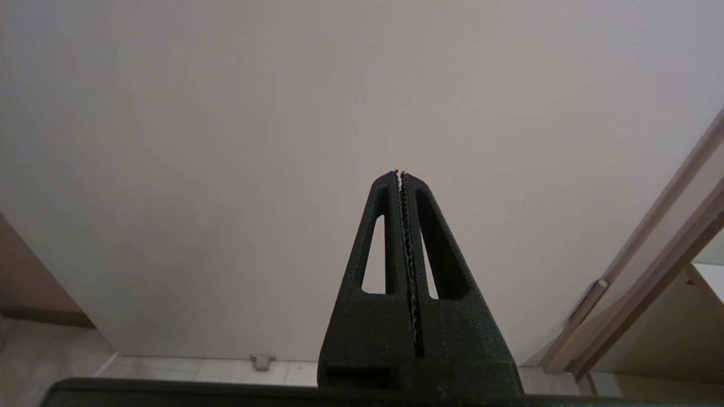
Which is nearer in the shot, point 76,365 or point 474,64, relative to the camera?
point 474,64

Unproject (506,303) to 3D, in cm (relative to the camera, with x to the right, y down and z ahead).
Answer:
(24.4, 16.7, 61.5)

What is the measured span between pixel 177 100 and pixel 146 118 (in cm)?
4.5

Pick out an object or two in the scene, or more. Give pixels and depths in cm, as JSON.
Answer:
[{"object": "door", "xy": [283, 113], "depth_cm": 37.4}]

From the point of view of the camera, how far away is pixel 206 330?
71.4cm

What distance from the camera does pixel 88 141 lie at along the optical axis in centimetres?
40.2

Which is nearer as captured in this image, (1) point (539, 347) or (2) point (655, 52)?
(2) point (655, 52)

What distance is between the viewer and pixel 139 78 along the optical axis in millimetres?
350

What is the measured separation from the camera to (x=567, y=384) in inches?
30.25

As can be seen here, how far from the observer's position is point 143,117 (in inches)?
14.96

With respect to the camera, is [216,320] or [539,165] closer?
[539,165]

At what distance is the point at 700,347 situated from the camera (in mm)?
689

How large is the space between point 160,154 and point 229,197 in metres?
0.091

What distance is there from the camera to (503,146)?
39.7 cm

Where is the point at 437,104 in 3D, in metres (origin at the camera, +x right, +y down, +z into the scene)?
(0.075, -0.101, 0.364)

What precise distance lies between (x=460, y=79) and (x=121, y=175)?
1.312ft

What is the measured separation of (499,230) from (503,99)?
7.72 inches

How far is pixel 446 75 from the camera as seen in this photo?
0.343 metres
